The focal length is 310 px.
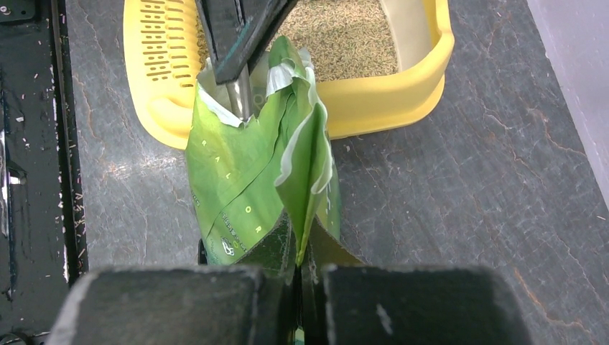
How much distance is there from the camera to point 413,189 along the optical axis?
0.426 metres

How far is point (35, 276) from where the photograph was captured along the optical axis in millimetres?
368

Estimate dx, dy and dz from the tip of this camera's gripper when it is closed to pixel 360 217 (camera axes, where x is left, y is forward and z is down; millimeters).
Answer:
(-78, 263, 41)

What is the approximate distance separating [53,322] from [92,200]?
14.6 cm

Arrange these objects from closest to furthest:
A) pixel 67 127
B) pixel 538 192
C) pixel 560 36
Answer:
pixel 67 127 → pixel 538 192 → pixel 560 36

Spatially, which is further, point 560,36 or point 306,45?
point 560,36

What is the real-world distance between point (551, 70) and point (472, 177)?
0.227 m

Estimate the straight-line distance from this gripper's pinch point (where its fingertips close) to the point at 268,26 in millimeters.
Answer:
121

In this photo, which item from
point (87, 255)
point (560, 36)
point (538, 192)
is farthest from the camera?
point (560, 36)

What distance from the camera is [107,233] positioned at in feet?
1.265

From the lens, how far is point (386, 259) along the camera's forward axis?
404 millimetres

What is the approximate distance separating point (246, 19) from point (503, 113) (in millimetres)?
430

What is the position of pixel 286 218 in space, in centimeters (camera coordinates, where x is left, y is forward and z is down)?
(0.6, 11.8, 1.7)

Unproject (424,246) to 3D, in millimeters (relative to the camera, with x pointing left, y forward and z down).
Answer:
(-161, 412, 97)

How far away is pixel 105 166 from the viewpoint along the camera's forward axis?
0.402m

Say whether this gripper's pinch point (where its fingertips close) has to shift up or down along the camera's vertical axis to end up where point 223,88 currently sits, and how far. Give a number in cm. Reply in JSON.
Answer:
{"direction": "up", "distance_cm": 7.4}

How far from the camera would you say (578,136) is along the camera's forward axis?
0.460m

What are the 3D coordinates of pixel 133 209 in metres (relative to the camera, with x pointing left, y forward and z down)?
(0.217, 0.393, 0.046)

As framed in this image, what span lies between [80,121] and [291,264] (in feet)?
1.486

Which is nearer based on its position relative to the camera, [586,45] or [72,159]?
[72,159]

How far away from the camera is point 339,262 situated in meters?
0.080

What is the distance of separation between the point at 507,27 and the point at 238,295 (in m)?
0.614

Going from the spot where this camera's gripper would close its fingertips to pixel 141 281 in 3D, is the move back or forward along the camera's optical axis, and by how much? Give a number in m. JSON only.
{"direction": "back", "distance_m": 0.116}

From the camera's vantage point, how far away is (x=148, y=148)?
410mm

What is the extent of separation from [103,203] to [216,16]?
1.045 ft

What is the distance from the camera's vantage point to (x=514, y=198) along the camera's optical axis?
17.07 inches

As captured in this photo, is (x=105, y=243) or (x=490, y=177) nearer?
(x=105, y=243)
